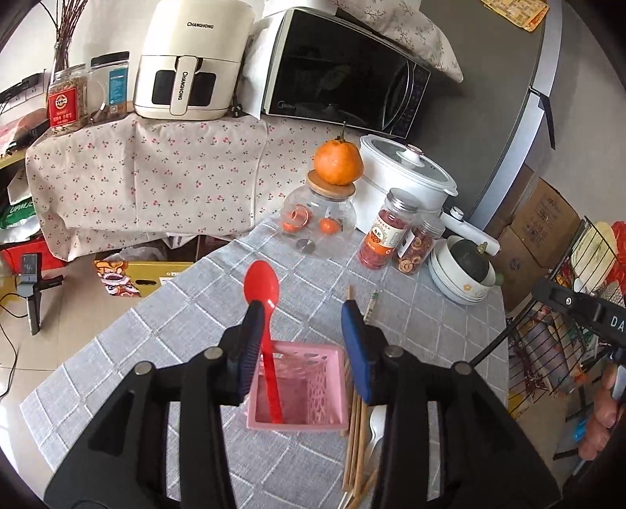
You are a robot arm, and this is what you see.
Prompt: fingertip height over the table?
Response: 0.172 m

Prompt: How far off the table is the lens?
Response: 0.282 m

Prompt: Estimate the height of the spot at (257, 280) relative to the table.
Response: 0.145 m

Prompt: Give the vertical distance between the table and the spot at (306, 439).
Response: 0.000 m

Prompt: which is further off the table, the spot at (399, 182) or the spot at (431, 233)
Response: The spot at (399, 182)

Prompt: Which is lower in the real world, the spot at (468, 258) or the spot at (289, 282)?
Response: The spot at (289, 282)

